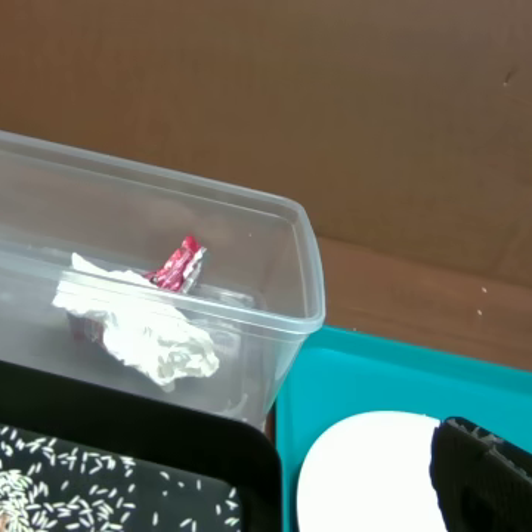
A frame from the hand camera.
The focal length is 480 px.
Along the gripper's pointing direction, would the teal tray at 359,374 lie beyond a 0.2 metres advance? Yes.
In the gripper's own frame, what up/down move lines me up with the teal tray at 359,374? Down 0.179 metres.
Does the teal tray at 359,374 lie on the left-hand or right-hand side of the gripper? right
